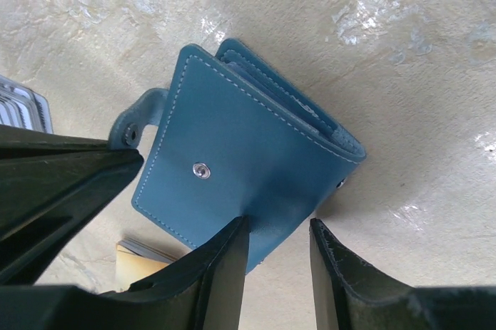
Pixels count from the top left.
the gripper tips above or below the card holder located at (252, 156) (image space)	below
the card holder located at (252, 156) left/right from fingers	left: 0.4 in
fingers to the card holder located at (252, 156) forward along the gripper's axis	0.4 in
